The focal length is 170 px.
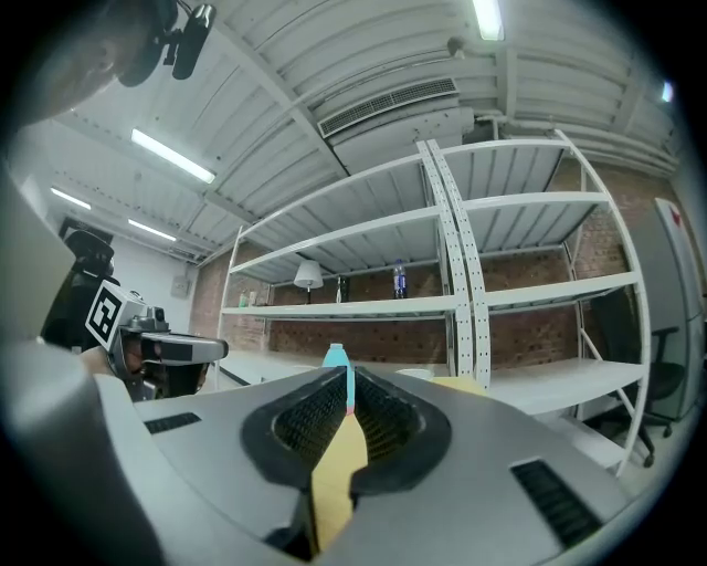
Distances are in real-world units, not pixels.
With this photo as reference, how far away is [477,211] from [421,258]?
0.62m

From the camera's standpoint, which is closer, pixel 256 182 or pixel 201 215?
pixel 256 182

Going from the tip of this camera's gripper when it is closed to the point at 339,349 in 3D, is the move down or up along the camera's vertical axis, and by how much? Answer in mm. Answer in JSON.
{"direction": "down", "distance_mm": 84}

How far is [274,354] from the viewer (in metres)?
1.56

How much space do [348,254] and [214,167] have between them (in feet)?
7.73

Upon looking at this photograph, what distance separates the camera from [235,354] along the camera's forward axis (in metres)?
1.31

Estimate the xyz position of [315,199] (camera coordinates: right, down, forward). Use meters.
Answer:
(-0.261, -0.646, 1.182)

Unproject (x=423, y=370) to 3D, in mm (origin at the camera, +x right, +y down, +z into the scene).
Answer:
(155, 182, 309)

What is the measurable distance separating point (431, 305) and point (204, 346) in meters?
0.65

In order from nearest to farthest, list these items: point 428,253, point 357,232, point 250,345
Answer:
point 357,232 → point 428,253 → point 250,345

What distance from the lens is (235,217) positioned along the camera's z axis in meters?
2.49

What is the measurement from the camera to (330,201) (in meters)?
1.22

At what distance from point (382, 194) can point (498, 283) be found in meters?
1.08

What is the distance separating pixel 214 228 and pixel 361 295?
12.327ft

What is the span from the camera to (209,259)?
3.68 m

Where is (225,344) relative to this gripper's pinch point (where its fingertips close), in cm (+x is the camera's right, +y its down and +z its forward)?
(-14.6, 2.2, 6.6)

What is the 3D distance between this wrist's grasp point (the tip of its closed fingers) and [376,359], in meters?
1.30

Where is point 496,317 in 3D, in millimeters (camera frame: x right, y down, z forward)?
(1026, 236, 931)

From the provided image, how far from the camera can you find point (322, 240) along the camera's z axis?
3.146 ft

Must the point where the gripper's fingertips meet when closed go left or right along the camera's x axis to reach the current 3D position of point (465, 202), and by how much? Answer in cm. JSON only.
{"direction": "right", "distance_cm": 52.8}

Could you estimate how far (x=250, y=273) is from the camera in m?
1.58

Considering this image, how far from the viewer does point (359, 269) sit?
1.47 meters

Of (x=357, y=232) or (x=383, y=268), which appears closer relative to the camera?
(x=357, y=232)

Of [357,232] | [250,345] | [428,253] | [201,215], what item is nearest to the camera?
[357,232]

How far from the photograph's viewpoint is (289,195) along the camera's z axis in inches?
92.58

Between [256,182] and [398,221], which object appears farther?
[256,182]

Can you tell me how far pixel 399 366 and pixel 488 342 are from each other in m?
0.72
